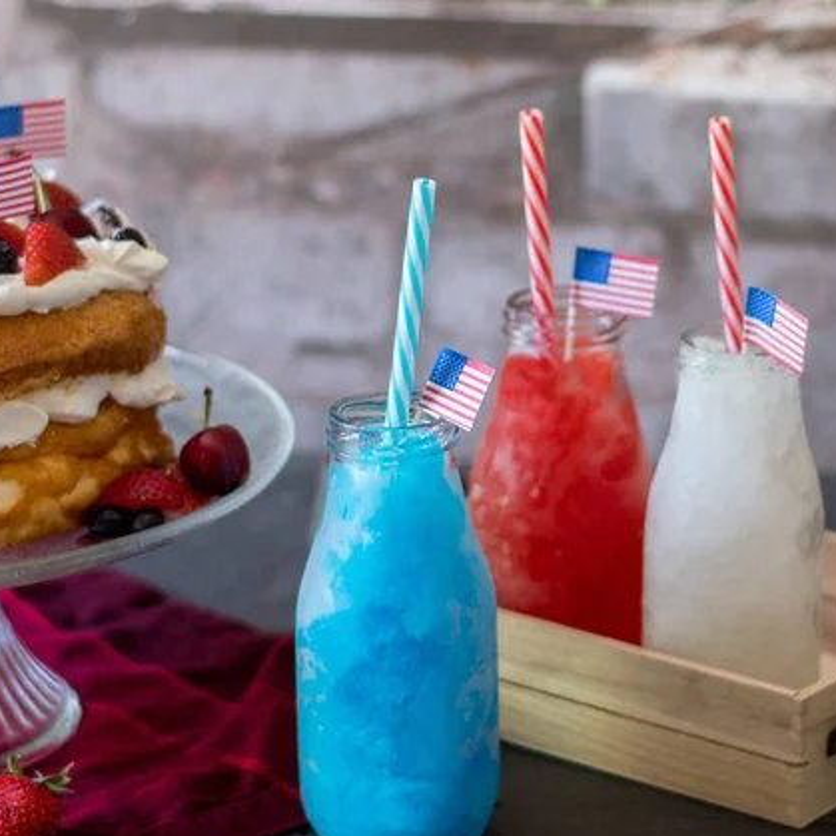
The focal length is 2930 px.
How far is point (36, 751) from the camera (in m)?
1.043
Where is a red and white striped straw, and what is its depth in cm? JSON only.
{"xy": [537, 218], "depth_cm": 102.4}
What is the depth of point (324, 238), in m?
1.499
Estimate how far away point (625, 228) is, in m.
1.482
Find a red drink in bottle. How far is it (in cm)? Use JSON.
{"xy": [565, 475], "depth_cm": 103.7}
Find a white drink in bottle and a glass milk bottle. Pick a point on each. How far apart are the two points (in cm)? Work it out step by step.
White drink in bottle: at (735, 521), depth ≈ 99.6 cm
Glass milk bottle: at (396, 647), depth ≈ 92.8 cm
Difference in the image plane ≈ 12.1 cm
Depth difference = 99.6 - 92.8 = 6.8 cm
Distance = √(difference in the image plane² + depth difference²) = √(12.1² + 6.8²) = 13.9 cm
